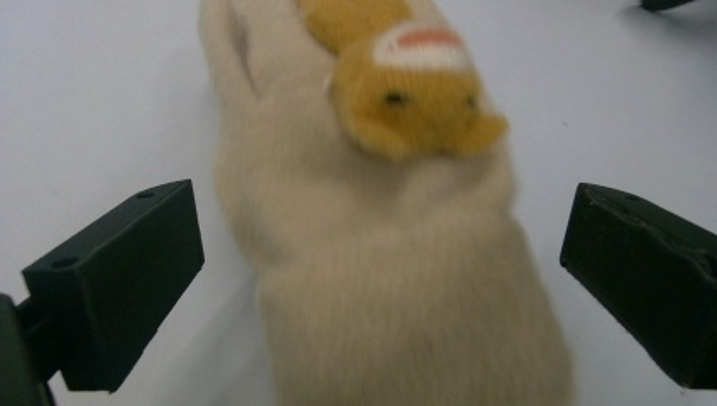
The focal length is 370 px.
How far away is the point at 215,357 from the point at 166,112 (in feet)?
0.330

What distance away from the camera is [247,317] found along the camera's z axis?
12.7 centimetres

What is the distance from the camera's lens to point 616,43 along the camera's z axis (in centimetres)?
17.7

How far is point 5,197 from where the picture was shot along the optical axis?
0.452 ft

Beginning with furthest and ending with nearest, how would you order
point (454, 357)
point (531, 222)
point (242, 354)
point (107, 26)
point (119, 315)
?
point (107, 26)
point (531, 222)
point (242, 354)
point (454, 357)
point (119, 315)

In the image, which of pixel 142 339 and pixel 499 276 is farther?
pixel 499 276

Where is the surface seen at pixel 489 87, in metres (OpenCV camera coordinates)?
(0.059, -0.052, 0.164)

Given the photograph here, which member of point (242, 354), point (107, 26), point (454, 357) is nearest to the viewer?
point (454, 357)

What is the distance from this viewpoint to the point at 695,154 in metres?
0.157

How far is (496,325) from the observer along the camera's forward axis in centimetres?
9.5

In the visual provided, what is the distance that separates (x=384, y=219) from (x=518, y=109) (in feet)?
0.316

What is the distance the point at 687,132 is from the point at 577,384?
0.402ft

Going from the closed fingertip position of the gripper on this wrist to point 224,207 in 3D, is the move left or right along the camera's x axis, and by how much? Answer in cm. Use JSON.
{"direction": "left", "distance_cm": 5.3}

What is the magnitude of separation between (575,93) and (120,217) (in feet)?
0.591

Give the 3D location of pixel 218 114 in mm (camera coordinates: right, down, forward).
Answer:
(-59, -37, 154)

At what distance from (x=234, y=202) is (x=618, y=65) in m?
0.183

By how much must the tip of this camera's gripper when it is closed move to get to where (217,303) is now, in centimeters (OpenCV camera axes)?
(-5.9, 3.3, 1.6)

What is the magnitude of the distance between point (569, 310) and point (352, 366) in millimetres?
90

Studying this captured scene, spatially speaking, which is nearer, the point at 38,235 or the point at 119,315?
the point at 119,315

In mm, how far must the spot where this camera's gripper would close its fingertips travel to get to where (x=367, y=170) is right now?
14

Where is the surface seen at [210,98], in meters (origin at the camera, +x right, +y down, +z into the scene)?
(-0.063, -0.045, 0.156)

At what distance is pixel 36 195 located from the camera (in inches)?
5.45

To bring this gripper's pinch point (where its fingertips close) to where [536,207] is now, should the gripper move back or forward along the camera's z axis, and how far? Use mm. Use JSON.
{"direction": "forward", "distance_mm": 34}

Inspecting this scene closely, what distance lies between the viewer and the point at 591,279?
76 mm

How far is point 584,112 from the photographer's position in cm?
16.2

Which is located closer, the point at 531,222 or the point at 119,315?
the point at 119,315

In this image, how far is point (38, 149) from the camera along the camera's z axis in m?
0.145
